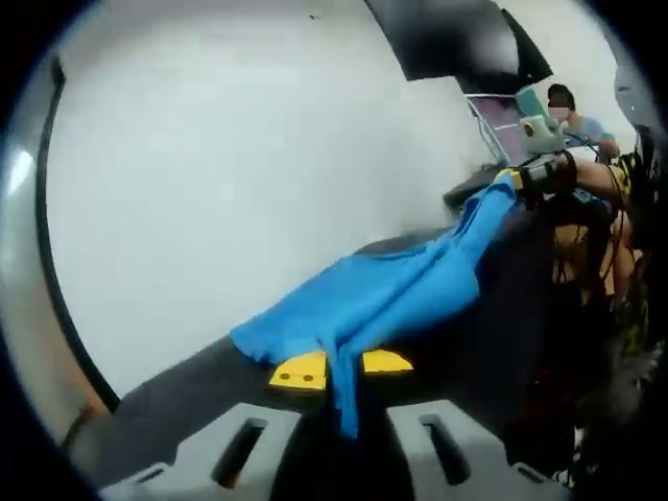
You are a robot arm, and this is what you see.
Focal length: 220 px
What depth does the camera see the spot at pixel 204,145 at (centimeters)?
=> 60.0 cm
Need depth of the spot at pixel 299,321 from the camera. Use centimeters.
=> 44.0 cm
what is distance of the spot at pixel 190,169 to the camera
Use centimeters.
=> 57.8 cm
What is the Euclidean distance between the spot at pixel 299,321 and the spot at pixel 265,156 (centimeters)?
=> 59.5 cm
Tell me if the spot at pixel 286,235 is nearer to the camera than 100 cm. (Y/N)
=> Y
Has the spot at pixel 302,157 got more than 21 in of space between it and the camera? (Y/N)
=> Y
